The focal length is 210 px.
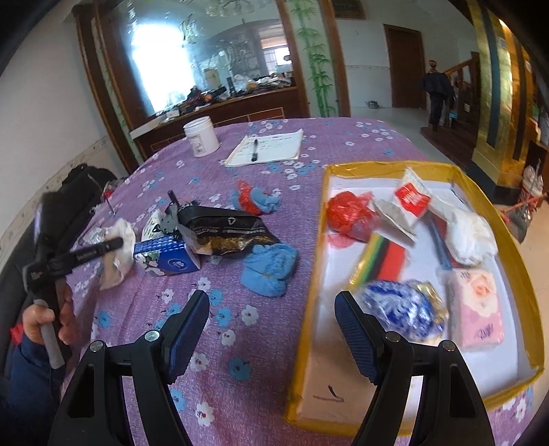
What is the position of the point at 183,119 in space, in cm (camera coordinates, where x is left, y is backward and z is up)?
(56.0, -110.8, 74.6)

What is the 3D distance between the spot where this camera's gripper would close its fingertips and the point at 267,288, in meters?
0.069

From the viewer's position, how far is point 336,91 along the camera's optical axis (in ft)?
3.478

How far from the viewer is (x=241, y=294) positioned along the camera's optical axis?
21.8 centimetres

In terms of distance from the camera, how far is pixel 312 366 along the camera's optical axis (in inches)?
5.80

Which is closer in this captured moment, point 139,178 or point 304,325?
point 304,325

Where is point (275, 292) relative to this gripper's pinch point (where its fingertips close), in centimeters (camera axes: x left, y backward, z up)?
(-0.3, -6.8, -1.7)

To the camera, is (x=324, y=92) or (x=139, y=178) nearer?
(x=139, y=178)

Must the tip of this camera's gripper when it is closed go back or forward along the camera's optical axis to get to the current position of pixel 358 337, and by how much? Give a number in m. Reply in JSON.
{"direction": "back", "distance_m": 0.051}

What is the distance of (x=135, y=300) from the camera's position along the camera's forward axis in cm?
23.7

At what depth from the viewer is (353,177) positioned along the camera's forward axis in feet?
0.970

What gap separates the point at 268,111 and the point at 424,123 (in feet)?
10.904

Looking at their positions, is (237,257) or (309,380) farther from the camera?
(237,257)

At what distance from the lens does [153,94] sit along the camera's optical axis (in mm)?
1171

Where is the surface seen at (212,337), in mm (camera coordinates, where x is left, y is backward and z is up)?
(57, -186, -100)

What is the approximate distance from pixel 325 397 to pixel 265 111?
129.4 cm

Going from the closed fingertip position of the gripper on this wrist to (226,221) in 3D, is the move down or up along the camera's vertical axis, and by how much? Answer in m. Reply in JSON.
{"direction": "up", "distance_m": 0.053}

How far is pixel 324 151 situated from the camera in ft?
1.438

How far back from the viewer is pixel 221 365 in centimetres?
16.3

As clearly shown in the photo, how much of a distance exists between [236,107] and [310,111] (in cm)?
49.0

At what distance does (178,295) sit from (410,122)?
13.206 feet

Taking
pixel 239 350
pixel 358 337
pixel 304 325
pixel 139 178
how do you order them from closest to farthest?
pixel 358 337 < pixel 304 325 < pixel 239 350 < pixel 139 178

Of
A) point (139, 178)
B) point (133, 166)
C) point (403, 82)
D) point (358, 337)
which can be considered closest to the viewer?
point (358, 337)

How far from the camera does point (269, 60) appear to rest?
3.219 feet

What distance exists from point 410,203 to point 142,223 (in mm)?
461

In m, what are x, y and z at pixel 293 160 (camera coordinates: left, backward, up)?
(-0.049, -0.427, 0.163)

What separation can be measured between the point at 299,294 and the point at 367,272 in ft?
0.232
